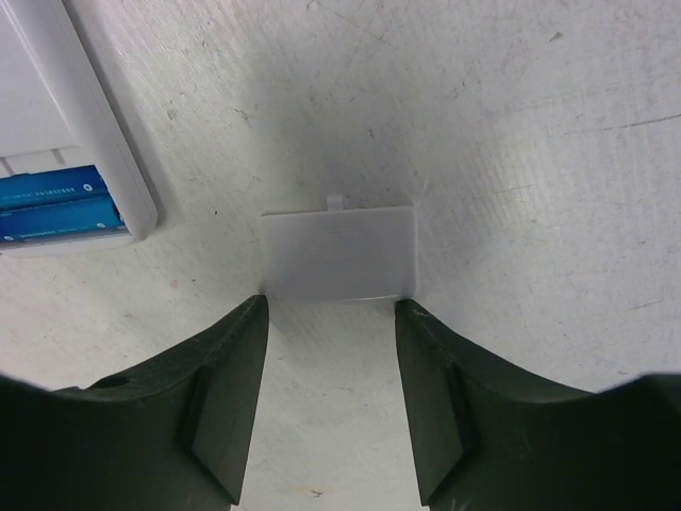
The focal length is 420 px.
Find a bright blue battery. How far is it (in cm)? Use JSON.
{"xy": [86, 215], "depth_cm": 11.9}
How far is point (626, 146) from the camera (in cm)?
11.2
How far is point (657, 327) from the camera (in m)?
0.149
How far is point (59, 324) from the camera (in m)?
0.164
